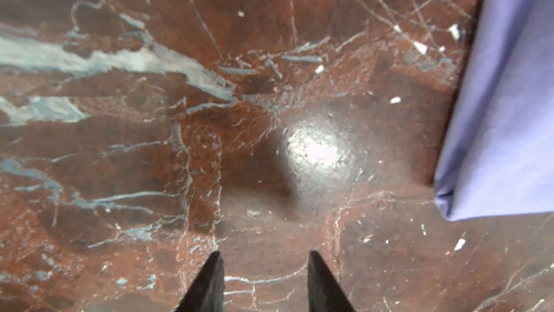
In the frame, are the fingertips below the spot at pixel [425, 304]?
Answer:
No
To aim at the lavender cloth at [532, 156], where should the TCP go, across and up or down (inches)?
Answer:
Right: 4.0 inches, then up: 1.4 inches
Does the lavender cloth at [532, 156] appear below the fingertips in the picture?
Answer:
No
